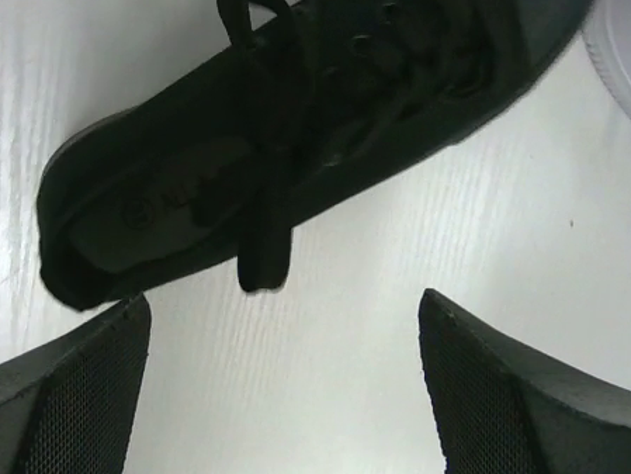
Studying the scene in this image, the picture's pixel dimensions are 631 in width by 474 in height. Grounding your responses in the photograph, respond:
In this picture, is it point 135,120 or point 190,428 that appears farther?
point 190,428

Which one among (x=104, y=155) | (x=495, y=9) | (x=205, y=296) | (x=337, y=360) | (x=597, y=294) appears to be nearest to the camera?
(x=104, y=155)

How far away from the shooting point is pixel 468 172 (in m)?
0.282

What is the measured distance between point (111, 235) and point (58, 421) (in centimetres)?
11.7

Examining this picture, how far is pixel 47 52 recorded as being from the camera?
0.665 ft

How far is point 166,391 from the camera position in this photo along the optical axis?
0.840 feet

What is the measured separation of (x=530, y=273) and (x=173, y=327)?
197 millimetres

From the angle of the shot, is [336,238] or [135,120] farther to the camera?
[336,238]

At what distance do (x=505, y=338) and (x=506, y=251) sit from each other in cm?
20.5

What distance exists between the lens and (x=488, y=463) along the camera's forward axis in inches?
3.73

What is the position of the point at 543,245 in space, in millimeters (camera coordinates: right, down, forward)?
(126, 5, 312)

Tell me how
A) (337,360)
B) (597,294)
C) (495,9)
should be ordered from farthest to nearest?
(597,294), (337,360), (495,9)

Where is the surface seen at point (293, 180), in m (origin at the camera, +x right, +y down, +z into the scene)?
(-0.009, -0.021, 0.210)

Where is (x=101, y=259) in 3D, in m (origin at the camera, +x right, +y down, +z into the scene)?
(-0.078, 0.008, 0.197)

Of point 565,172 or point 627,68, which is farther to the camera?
point 565,172

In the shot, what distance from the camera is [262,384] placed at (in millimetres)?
273

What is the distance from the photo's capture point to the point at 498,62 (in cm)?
21.9

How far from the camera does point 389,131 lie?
0.716 feet

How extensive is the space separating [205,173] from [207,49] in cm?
6.0

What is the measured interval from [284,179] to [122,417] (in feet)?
0.360

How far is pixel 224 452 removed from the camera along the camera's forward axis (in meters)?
0.276

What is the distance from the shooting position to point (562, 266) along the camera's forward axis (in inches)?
12.63
